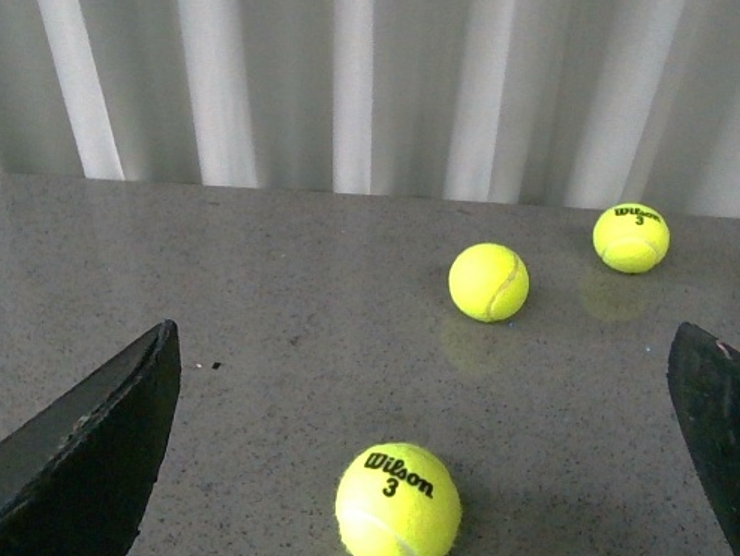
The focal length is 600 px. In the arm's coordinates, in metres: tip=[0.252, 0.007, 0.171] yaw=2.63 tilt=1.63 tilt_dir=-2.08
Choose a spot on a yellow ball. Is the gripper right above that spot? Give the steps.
Yellow ball: at (397, 505)
Spot straight below the gripper: below the image
Gap right in the image ≈ 0.013 m
Gap up in the image ≈ 0.126 m
Image right, in the arm's axes = (cos(yaw), sin(yaw)) = (cos(2.63), sin(2.63)) = (-0.872, 0.490)
Image up, in the arm's axes = (-sin(yaw), cos(yaw)) = (-0.490, -0.872)
Move = gap right · image right + gap up · image up = 0.013 · (-0.872, 0.490) + 0.126 · (-0.490, -0.872) = (-0.073, -0.104) m
New position = tip + move = (0.252, 0.007) + (-0.073, -0.104) = (0.179, -0.097) m
Length of the move = √((-0.073)² + (-0.104)²) = 0.127 m
Lined up (within 0.02 m)? 0.127 ≥ 0.02, so no
